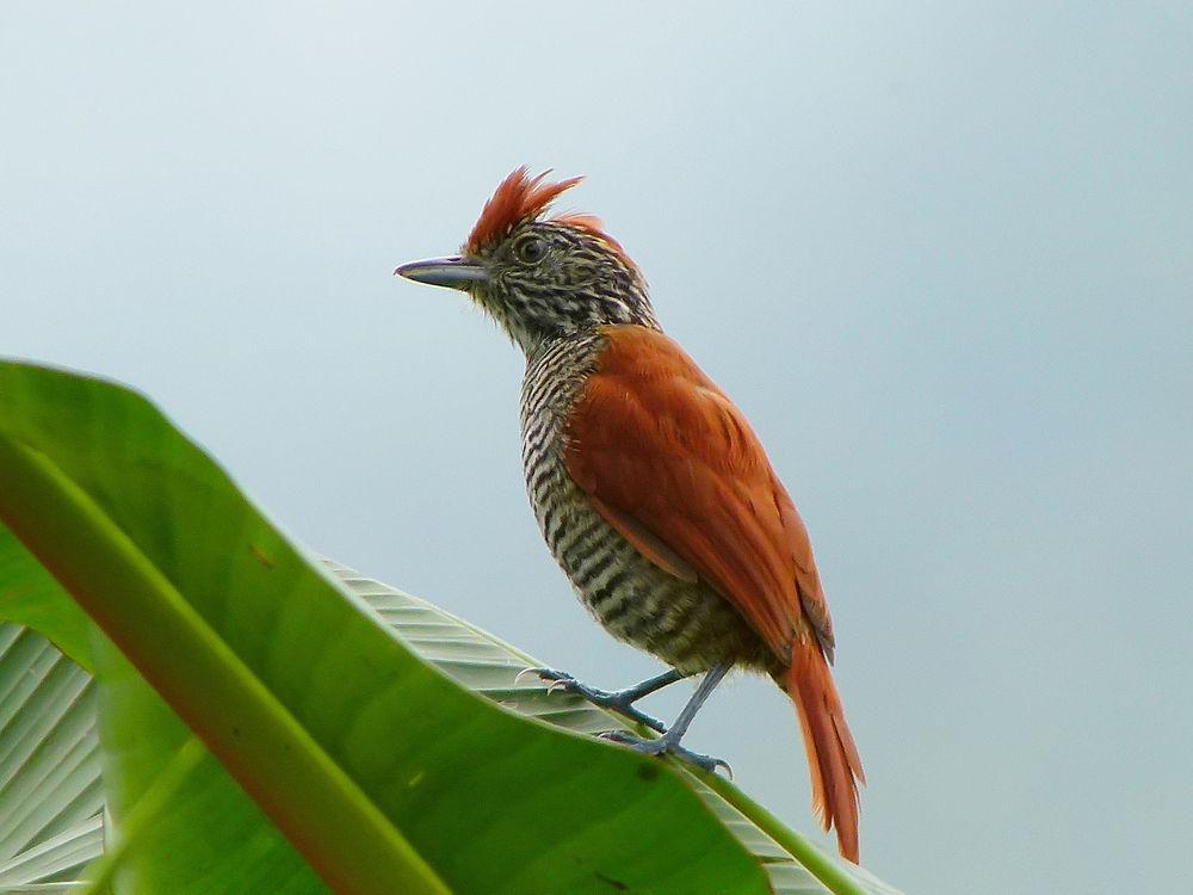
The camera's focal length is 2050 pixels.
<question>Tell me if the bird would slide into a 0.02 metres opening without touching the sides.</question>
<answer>No</answer>
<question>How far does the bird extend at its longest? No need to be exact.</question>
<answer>Around 0.16 metres, longest side.</answer>
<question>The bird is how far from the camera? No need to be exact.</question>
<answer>0.42 metres.</answer>
